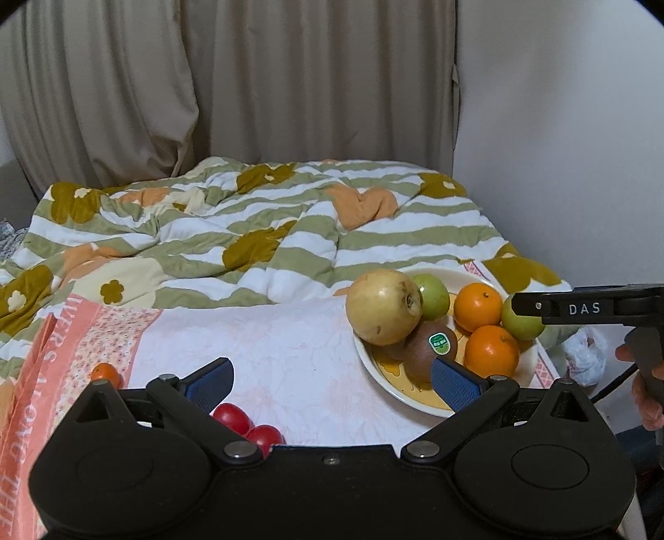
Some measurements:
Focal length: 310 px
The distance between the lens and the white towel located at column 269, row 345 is 32.3 centimeters.
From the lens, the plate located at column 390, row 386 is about 24.8 centimeters away.
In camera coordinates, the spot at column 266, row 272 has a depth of 62.8 centimeters.
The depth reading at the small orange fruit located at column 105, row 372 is 25.9 centimeters.
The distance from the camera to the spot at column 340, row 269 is 71.9 centimeters.
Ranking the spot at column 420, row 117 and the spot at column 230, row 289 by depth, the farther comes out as the spot at column 420, row 117.
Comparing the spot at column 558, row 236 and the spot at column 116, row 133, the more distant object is the spot at column 116, row 133.
